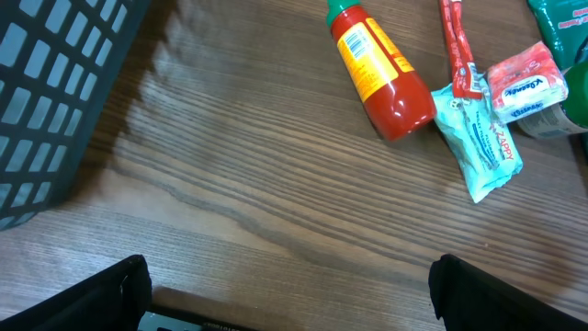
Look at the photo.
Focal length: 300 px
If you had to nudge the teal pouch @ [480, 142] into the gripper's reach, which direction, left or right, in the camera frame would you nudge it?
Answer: left
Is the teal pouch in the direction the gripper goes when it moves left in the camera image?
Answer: no
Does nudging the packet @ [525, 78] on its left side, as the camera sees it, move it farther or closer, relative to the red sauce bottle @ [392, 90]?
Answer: farther
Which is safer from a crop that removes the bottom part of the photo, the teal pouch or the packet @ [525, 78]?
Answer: the packet
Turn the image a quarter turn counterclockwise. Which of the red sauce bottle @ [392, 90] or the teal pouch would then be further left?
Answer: the red sauce bottle
